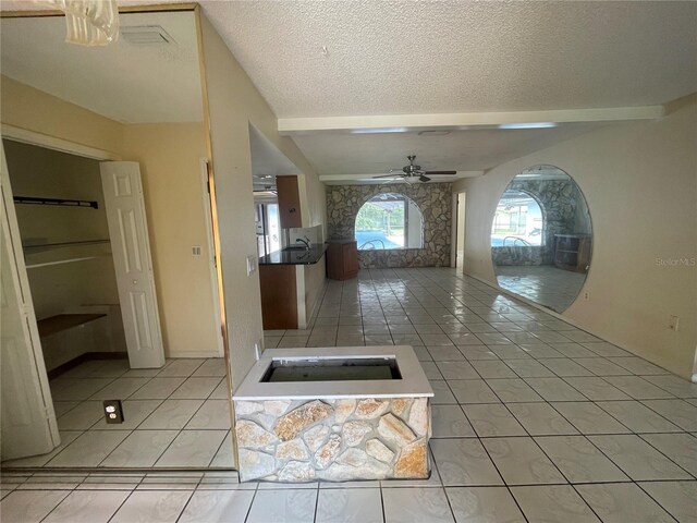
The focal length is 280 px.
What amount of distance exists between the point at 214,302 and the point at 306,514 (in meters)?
1.90

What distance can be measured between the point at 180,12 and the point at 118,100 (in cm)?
106

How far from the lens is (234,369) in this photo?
4.92ft

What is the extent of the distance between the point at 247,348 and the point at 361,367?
2.42 feet

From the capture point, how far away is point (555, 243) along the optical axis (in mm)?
3869

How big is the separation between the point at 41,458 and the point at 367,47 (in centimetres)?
311

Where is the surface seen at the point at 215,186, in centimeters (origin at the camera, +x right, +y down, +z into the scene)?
(-62, -35, 129)

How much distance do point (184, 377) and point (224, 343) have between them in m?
1.54

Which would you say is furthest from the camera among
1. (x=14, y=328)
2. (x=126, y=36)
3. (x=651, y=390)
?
(x=651, y=390)

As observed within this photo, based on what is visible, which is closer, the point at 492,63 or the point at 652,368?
the point at 492,63

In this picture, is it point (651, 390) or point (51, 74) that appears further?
point (651, 390)

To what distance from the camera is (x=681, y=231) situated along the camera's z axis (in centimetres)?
238

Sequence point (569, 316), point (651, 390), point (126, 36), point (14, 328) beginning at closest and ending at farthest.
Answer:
point (126, 36)
point (14, 328)
point (651, 390)
point (569, 316)

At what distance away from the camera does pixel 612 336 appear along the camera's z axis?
3090mm

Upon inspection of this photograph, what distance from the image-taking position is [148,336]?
2.61m

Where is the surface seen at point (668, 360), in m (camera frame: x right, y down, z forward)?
(2.91, 0.90, 2.53)

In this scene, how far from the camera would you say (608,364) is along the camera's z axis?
2.67m

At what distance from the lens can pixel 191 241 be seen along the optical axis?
261 centimetres

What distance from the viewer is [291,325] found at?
3748 mm

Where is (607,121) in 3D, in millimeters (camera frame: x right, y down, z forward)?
(2425, -1312, 2598)

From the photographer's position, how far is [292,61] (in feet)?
5.40

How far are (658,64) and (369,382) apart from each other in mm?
2742

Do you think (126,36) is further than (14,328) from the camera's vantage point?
No
